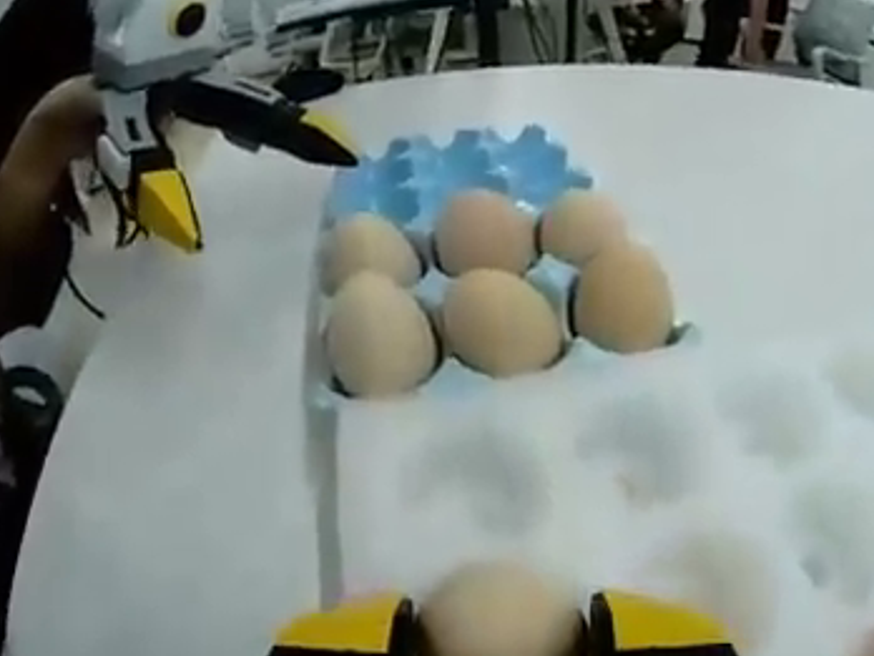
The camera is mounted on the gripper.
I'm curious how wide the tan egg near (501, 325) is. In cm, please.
4.4 centimeters
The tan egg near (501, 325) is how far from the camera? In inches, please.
7.6 inches
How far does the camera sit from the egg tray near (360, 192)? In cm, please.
30.6 centimeters
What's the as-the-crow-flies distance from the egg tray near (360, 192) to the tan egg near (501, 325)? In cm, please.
16.6 centimeters
